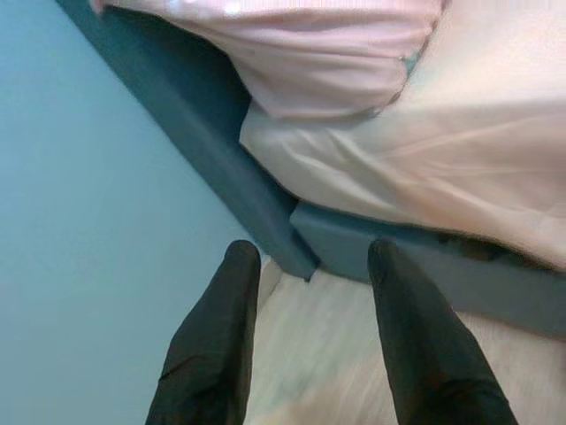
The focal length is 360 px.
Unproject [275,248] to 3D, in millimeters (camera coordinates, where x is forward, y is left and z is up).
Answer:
(710, 21, -73)

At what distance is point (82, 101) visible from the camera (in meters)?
0.416

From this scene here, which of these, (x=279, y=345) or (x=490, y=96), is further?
(x=279, y=345)

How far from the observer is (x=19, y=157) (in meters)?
0.380

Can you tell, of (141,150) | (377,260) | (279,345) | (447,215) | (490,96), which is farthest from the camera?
(279,345)

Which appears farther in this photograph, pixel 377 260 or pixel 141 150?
pixel 141 150

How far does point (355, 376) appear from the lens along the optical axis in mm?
603

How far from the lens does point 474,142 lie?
303 mm

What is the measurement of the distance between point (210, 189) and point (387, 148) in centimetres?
32.1

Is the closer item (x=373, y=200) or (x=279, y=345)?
(x=373, y=200)

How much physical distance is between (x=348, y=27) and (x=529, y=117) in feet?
0.518

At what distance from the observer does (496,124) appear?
286mm

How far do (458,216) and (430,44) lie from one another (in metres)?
0.178

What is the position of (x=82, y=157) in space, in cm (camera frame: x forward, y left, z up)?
(42.7, 24.4, 6.5)

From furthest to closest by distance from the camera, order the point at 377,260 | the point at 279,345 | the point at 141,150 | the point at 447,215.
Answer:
the point at 279,345, the point at 141,150, the point at 447,215, the point at 377,260

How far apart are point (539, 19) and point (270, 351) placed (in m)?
0.636

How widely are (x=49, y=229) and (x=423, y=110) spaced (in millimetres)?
424

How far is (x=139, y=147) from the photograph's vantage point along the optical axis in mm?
479

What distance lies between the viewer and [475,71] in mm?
310

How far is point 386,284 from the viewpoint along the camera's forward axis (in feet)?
0.282

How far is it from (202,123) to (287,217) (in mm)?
211

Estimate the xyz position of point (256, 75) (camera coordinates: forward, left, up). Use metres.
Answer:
(0.400, 0.034, 0.152)

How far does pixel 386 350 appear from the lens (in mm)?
78
